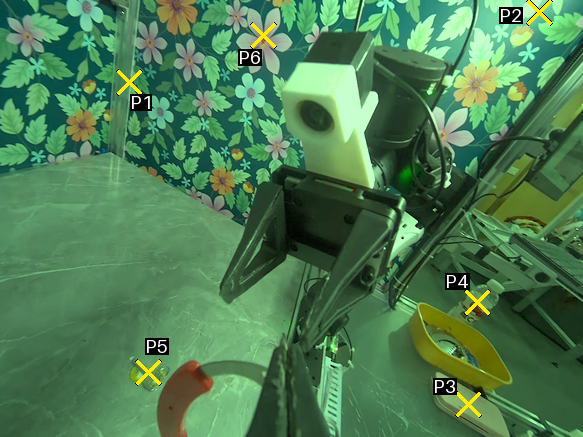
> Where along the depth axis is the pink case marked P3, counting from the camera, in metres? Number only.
0.545
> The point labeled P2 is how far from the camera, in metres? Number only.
0.498
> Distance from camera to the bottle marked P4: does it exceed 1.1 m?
No
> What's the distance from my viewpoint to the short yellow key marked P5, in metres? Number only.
0.365
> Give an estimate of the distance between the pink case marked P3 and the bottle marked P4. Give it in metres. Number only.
0.310
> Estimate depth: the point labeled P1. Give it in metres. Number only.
0.730
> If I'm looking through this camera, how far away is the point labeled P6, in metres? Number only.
0.615
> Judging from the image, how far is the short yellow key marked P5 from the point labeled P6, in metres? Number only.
0.709
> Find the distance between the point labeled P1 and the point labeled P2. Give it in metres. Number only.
1.007
